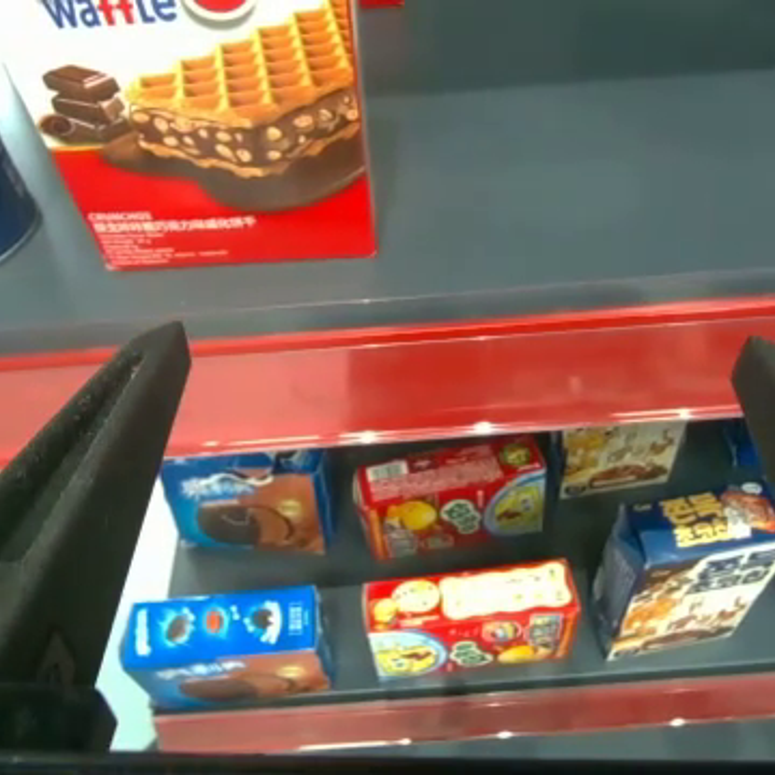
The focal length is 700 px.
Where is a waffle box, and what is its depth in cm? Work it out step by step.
Location: (192, 95)
Opposite edges: (41, 136), (362, 119)
Size in pixels = sqrt((362 - 41)^2 + (136 - 119)^2) = 321 px
Real size ≈ 9.4 cm
Depth = focal length * real size / size in pixels = 700 * 9.4 / 321 = 20.5 cm
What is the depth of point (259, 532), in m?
0.617
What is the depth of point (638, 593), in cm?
47.0
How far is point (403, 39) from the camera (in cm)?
33.6
